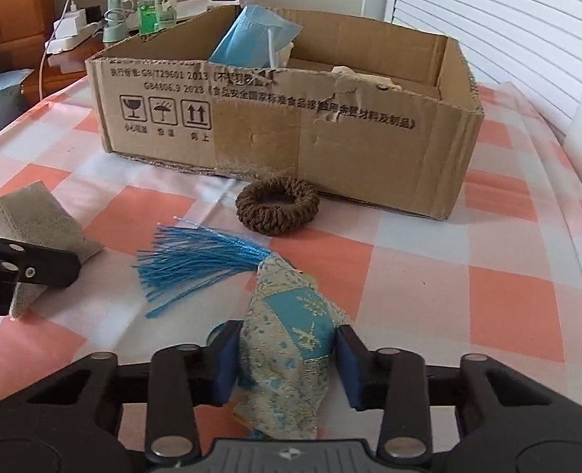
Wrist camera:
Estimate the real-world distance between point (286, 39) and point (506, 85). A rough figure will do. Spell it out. Three hundred seventy-seven millimetres.
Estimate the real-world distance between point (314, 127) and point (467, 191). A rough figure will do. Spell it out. One hundred twenty-five millimetres.
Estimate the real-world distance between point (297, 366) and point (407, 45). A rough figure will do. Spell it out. Three hundred eighty-three millimetres.
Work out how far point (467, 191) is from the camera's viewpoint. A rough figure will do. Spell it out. Two hundred sixty-one millimetres.
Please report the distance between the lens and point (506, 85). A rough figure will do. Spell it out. Four hundred eighty millimetres.
